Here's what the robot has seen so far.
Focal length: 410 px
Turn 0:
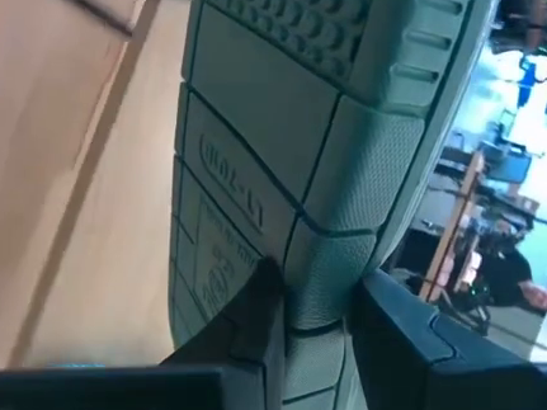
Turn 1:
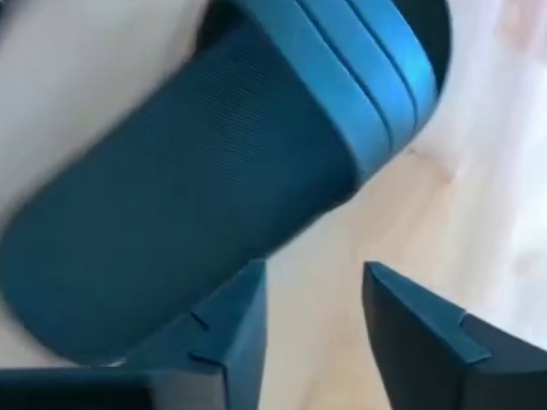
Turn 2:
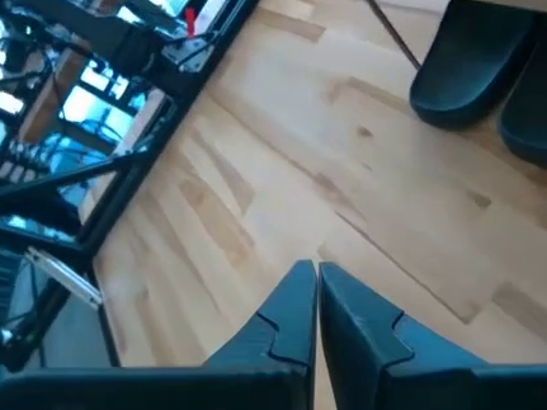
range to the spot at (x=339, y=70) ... 0.491 meters.
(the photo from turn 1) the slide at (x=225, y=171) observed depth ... 0.156 meters.
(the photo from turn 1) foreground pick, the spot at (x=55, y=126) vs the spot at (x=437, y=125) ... The spot at (x=55, y=126).
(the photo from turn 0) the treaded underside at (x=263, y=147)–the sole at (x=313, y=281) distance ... 0.036 meters.
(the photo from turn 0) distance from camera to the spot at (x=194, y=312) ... 0.152 meters.
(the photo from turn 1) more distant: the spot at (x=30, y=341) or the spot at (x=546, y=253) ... The spot at (x=546, y=253).
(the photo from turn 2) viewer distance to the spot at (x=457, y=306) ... 0.299 meters.
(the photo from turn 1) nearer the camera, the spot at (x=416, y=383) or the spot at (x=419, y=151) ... The spot at (x=416, y=383).
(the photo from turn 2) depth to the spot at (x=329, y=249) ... 0.403 meters.
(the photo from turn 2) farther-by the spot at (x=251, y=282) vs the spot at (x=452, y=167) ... 0.119 meters.
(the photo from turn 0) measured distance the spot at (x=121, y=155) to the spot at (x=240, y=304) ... 0.354 meters.
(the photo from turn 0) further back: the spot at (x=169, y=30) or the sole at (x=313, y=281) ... The spot at (x=169, y=30).
